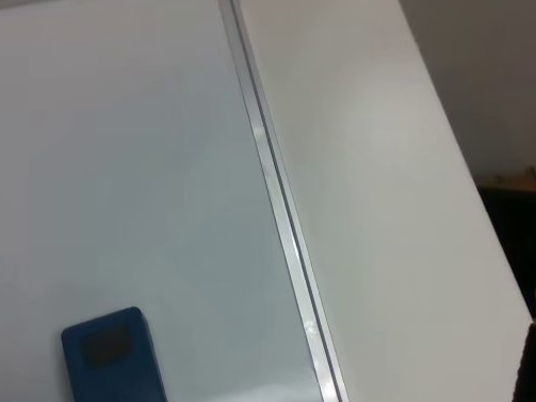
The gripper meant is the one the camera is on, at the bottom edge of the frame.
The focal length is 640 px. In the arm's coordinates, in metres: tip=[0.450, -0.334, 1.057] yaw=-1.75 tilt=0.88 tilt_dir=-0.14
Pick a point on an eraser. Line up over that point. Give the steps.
Eraser: pixel (120, 394)
Spot straight below the gripper: below the image
Error right in the image ≈ -0.088 m
Error up in the image ≈ 0.074 m
Image right, in the arm's axes = (cos(yaw), sin(yaw)) = (cos(-1.75), sin(-1.75)) = (-0.178, -0.984)
Image up, in the arm's axes = (-sin(yaw), cos(yaw)) = (0.984, -0.178)
Move = error right × image right + error up × image up = -0.088 × (-0.178, -0.984) + 0.074 × (0.984, -0.178) = (0.088, 0.073) m
Goal = tip + move = (0.450, -0.334) + (0.088, 0.073) = (0.538, -0.261) m
Distance to move = √(0.088² + 0.073²) = 0.114 m
Already lined up (within 0.02 m)? 0.114 ≥ 0.02, so no
